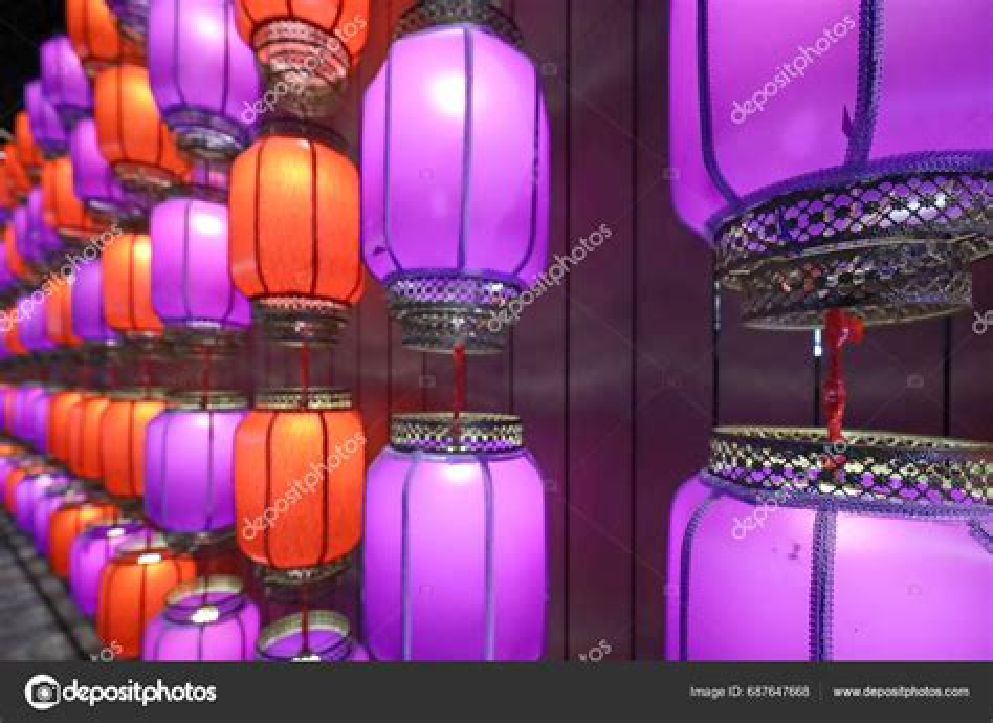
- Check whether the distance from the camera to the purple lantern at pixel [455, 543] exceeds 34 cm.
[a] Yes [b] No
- a
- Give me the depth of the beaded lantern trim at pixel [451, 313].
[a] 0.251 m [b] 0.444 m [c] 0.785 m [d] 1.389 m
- c
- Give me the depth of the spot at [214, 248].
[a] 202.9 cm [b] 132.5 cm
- b
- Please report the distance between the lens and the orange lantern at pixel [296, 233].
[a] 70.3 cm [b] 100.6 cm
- b
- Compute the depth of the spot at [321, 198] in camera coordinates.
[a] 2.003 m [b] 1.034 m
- b
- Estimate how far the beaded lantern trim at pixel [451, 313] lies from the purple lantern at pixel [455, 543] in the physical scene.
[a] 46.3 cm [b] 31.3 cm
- b
